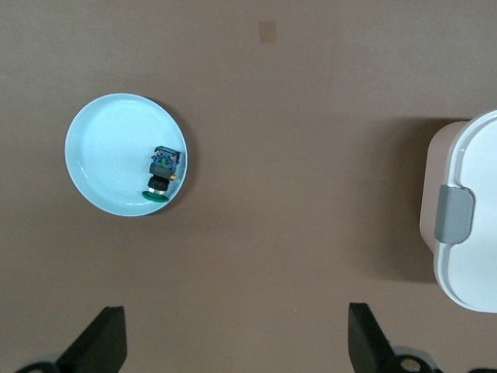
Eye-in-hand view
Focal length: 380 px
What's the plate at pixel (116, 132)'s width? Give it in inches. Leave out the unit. 7.2
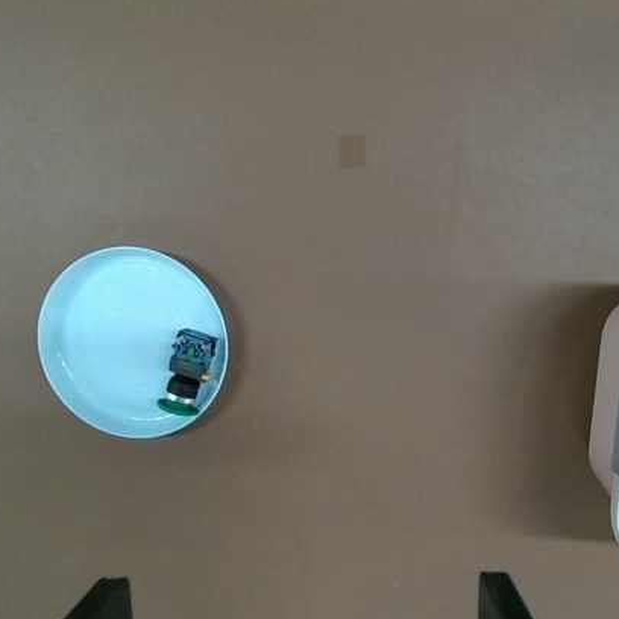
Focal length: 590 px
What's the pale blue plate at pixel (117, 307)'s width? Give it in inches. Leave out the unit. 7.3
